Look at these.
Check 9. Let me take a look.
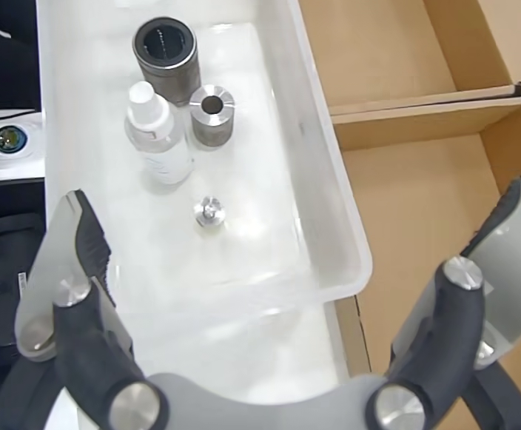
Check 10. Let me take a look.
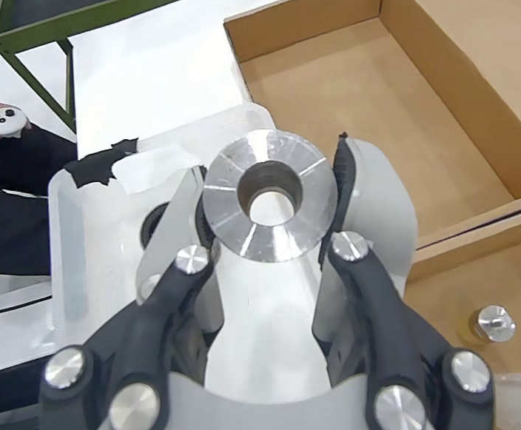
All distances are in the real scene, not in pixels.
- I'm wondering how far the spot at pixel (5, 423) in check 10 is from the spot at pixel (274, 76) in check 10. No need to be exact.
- Approximately 75 cm.
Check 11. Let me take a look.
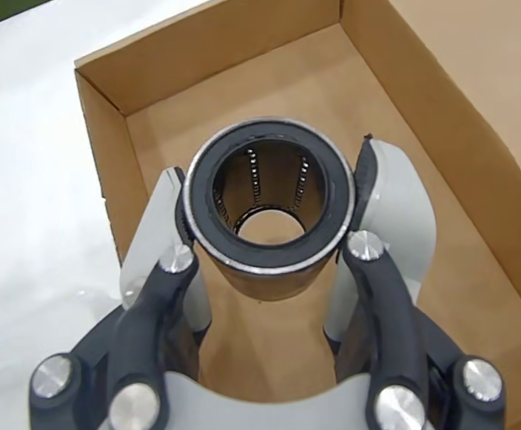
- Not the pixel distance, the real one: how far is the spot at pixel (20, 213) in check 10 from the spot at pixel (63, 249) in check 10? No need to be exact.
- It comes to 46 cm.
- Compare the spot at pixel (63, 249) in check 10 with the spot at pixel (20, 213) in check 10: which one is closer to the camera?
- The spot at pixel (63, 249) in check 10 is closer.
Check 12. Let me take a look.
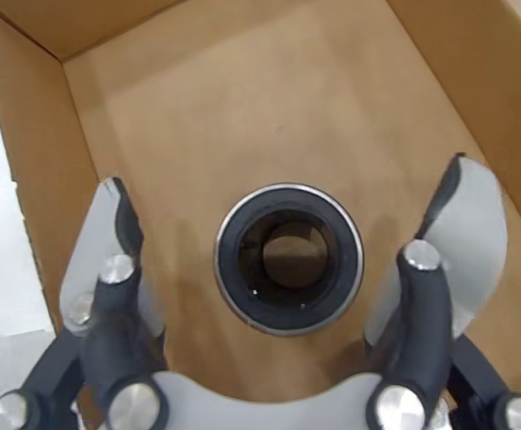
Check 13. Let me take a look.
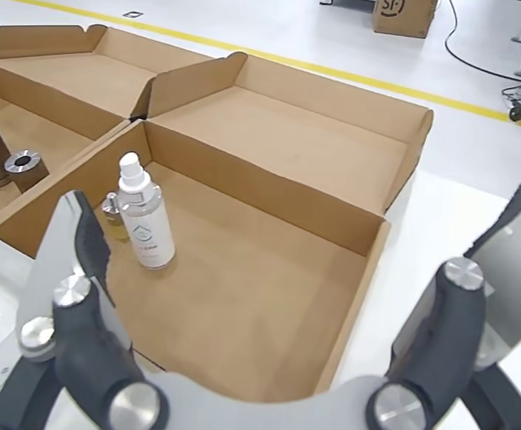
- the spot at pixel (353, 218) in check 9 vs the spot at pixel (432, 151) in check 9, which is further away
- The spot at pixel (432, 151) in check 9, it's more distant.
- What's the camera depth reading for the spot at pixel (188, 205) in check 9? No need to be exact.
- Close to 33 cm.
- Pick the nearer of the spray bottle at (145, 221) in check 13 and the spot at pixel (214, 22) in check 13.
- The spray bottle at (145, 221) in check 13 is closest.
